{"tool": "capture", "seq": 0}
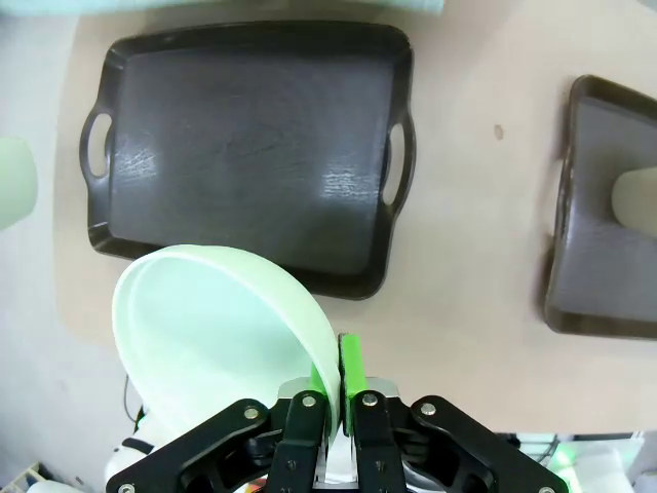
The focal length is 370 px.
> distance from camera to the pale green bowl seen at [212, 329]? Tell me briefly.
About 16.7cm.
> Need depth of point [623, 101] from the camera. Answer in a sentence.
It's about 30.2cm away.
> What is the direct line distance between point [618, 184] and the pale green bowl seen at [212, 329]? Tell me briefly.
roughly 42.2cm
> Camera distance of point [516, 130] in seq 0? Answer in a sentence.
Point [516, 130] in seq 0 sits about 34.8cm away.
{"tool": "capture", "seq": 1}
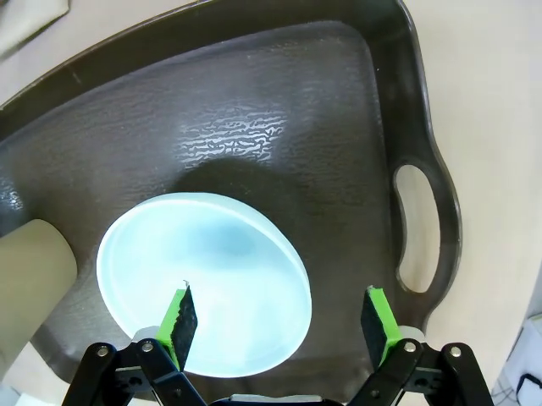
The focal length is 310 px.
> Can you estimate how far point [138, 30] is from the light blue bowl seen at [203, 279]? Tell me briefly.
Roughly 13.4cm in a straight line.
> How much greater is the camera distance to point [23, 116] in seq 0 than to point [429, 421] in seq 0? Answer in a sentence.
The gap is 114.5cm.
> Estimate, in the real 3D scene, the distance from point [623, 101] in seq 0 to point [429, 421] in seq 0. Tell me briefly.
Straight line: 42.5cm.
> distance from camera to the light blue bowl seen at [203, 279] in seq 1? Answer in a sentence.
It's roughly 16.2cm from the lens.
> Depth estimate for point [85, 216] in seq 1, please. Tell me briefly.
19.3cm.
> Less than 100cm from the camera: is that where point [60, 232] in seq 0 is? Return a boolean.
True
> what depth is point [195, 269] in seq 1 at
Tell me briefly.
Somewhere near 16.0cm.
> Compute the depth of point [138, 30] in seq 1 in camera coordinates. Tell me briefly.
Looks like 12.2cm.
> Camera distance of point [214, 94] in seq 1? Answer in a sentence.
Point [214, 94] in seq 1 sits about 15.5cm away.
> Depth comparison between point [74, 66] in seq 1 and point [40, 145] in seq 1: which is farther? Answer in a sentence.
Point [40, 145] in seq 1 lies farther out.
